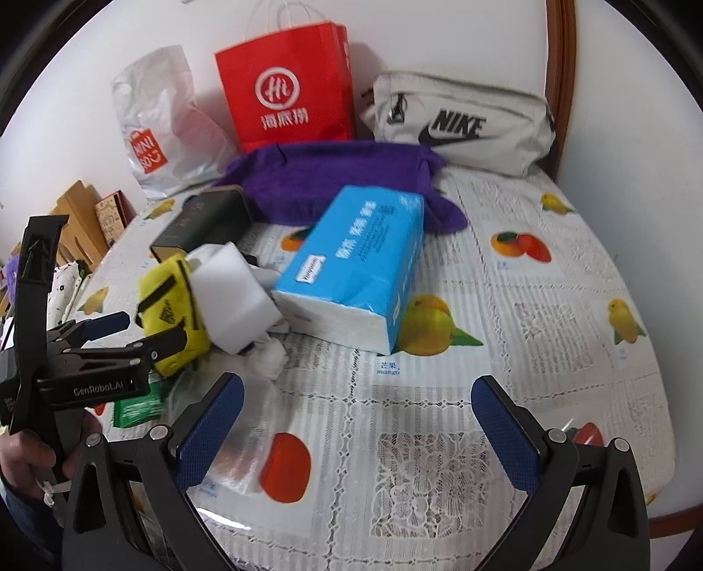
Of the spot at pixel (451, 186) and the spot at pixel (432, 189), the shallower in depth is the spot at pixel (432, 189).
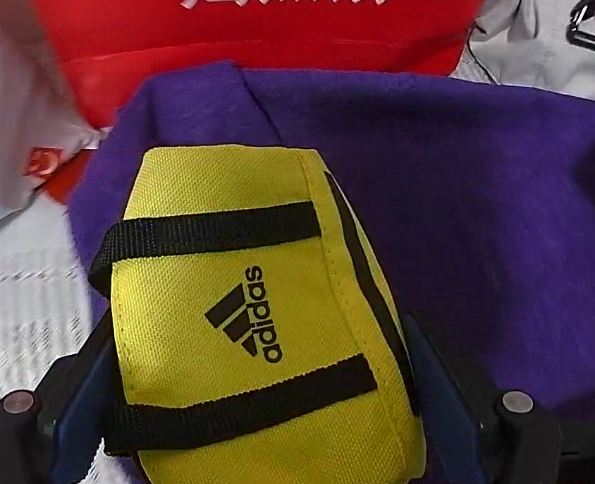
Of the spot at pixel (232, 171) and the spot at pixel (283, 466), the shallower in depth is the spot at pixel (283, 466).
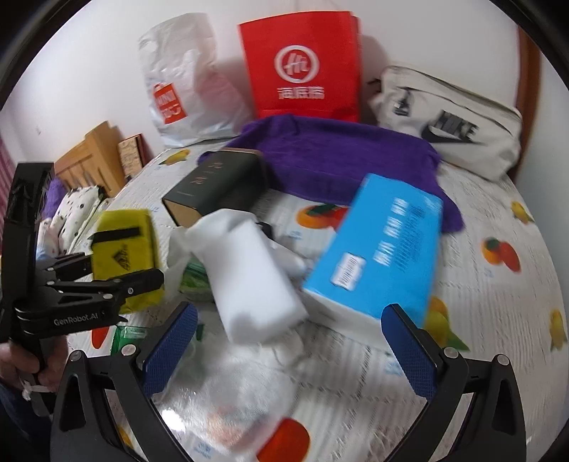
Of the spot at pixel (314, 402) and the spot at pixel (462, 148), the shallower in depth is the spot at pixel (314, 402).
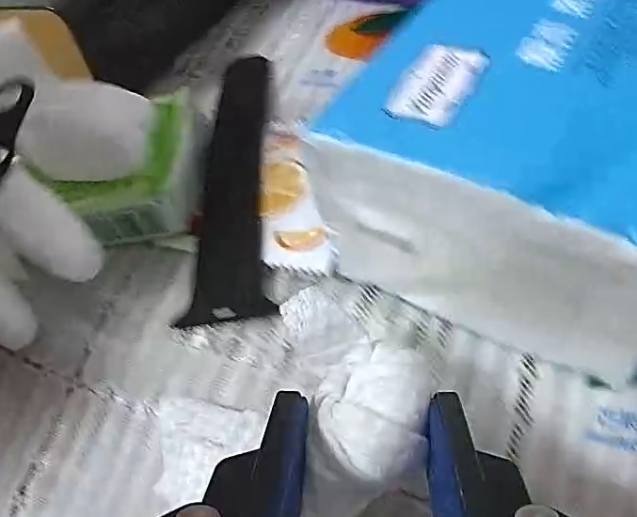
Of the spot at pixel (497, 304) and the spot at pixel (531, 212), the shallower in depth is the spot at pixel (531, 212).
